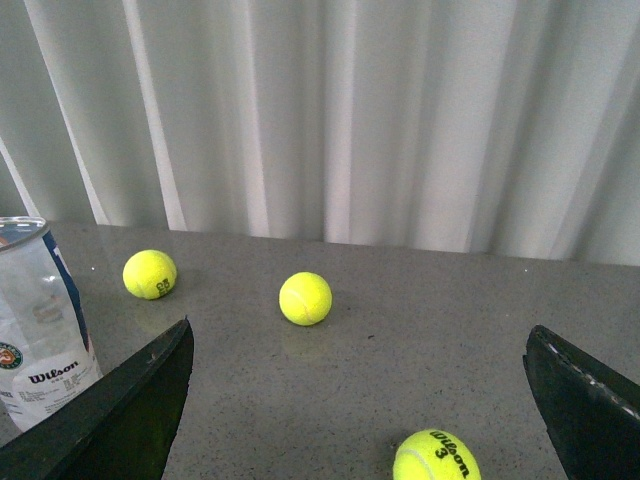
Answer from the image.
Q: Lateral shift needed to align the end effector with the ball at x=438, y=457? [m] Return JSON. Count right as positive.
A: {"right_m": 0.081}
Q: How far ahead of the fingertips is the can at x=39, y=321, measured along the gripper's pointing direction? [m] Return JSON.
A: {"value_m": 0.145}
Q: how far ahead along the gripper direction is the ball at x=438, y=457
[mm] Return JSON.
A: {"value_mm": 103}
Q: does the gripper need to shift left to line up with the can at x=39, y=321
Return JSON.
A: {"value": true}
